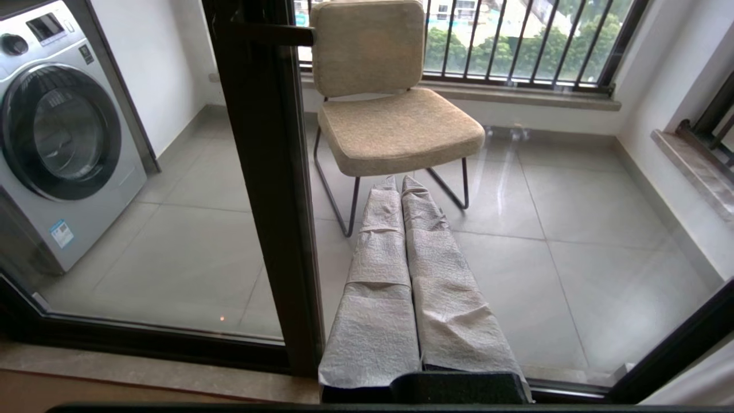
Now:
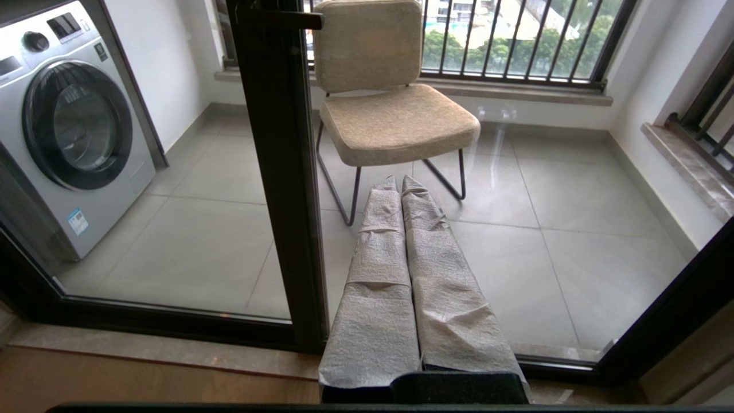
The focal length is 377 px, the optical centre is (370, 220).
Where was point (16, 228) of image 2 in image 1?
out of view
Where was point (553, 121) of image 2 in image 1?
[558, 126]
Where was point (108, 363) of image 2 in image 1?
[91, 387]
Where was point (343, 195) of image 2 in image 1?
[341, 204]
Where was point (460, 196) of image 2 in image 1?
[463, 205]
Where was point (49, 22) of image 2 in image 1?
[29, 23]
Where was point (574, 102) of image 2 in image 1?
[580, 107]
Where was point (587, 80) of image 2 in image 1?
[594, 84]
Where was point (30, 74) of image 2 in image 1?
[8, 79]
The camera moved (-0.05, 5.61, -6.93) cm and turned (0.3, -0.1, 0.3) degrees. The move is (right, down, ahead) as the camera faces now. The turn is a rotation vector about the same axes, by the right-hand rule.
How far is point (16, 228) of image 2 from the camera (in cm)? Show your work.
In image 1: out of view, so can't triangulate
Depth by eye ≈ 117.9 cm
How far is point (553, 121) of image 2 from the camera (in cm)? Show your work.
In image 1: (558, 126)
Lens distortion: small
With the camera's turn undone = (558, 126) rotated by (-0.3, 0.1, -0.3) degrees = (558, 127)
Shift in y = 127 − 121 = 6 px, too small to triangulate
Depth by eye ≈ 220.3 cm
